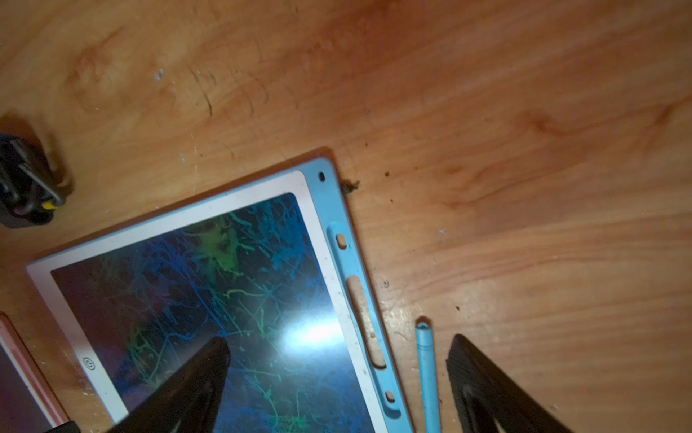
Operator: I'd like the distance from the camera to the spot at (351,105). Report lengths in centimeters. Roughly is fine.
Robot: Maybe 12 centimeters.
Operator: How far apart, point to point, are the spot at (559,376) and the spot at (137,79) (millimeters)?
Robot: Best guess: 274 millimeters.
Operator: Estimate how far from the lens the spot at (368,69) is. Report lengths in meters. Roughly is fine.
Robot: Depth: 0.11 meters.
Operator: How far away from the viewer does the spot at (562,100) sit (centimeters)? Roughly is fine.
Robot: Its depth is about 10 centimeters.
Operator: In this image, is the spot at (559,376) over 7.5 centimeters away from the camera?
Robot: yes
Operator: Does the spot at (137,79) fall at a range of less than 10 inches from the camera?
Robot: yes
